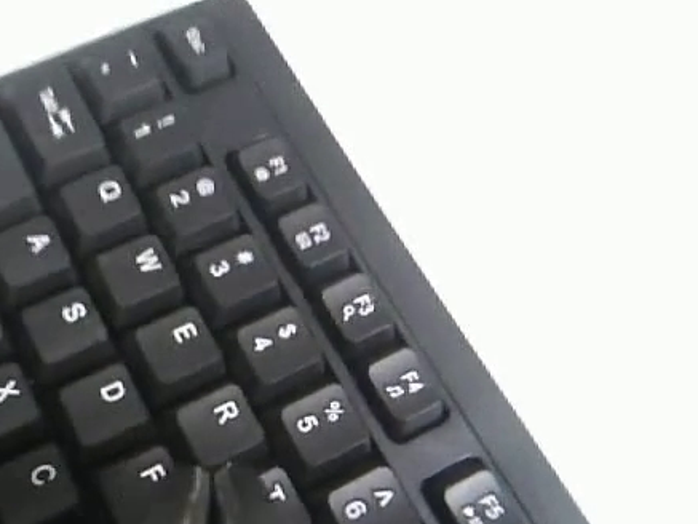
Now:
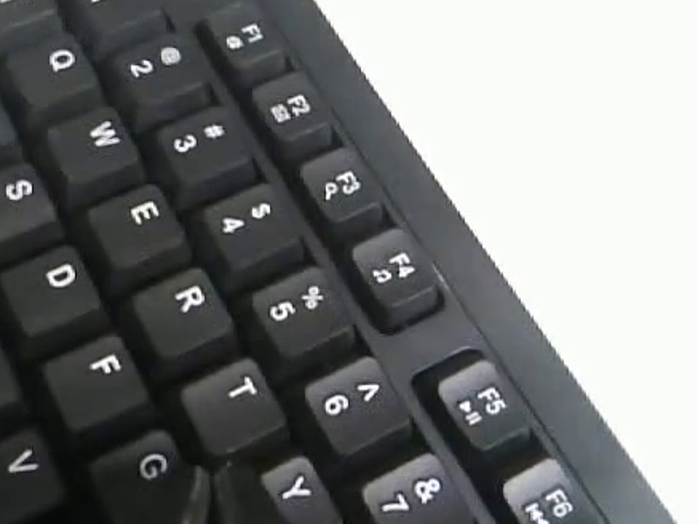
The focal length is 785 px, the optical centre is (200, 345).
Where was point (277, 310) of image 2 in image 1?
[303, 423]
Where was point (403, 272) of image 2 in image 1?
[413, 388]
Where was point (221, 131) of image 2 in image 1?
[251, 257]
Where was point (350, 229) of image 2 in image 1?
[366, 347]
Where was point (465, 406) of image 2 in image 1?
[468, 511]
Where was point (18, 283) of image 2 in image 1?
[75, 398]
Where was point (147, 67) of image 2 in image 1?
[185, 198]
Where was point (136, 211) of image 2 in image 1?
[177, 332]
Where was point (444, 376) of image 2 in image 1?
[450, 483]
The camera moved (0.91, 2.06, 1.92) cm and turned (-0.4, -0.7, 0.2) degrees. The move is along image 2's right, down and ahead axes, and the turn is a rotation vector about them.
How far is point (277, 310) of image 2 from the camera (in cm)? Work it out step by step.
In image 1: (303, 423)
Lens distortion: small
Corrected for the turn = (303, 423) rotated by (0.4, 0.7, -0.2) degrees = (313, 417)
Disparity in y = 417 − 310 = 107 px
Pixels from centre = 417 − 345 = 72 px
Depth = (focal length × move down − pixels from centre × move ahead) ÷ disparity = (785 × 2.06 − 72 × 1.92) ÷ 107 = (1617.1 − 138.24) ÷ 107 = 1478.86 ÷ 107 = 13.8 cm
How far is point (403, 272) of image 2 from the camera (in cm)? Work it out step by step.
In image 1: (413, 388)
Lens distortion: small
Corrected for the turn = (413, 388) rotated by (0.4, 0.7, -0.2) degrees = (423, 382)
Disparity in y = 382 − 272 = 110 px
Pixels from centre = 382 − 345 = 37 px
Depth = (focal length × move down − pixels from centre × move ahead) ÷ disparity = (785 × 2.06 − 37 × 1.92) ÷ 110 = (1617.1 − 71.04) ÷ 110 = 1546.06 ÷ 110 = 14.1 cm
